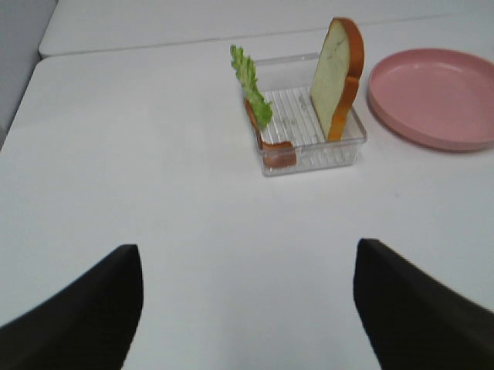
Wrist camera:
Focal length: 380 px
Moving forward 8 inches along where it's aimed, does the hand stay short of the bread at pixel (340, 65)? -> yes
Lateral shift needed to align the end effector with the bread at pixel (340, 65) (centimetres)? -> right 12.0
